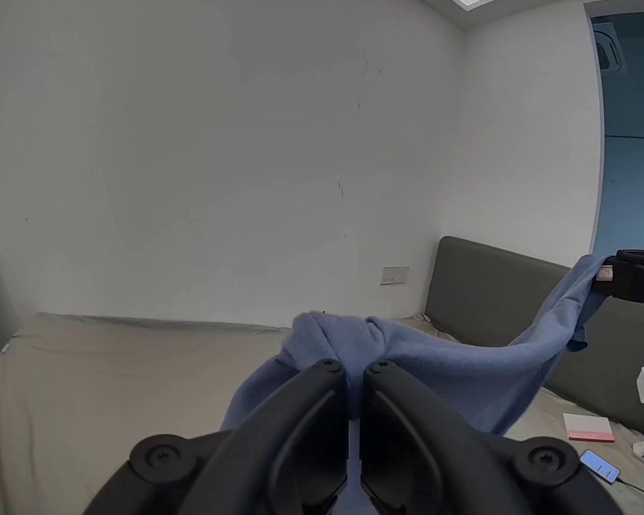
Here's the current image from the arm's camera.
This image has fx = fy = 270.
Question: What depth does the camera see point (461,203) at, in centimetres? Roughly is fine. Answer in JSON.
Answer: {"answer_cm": 131}

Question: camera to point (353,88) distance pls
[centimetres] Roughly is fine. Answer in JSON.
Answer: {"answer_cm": 104}

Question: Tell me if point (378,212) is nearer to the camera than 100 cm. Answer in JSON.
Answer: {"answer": false}

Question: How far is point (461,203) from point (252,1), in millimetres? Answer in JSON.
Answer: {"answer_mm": 1416}

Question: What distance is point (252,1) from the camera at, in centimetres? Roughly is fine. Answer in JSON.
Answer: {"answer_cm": 76}

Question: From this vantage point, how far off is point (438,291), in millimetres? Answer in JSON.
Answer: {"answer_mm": 1394}

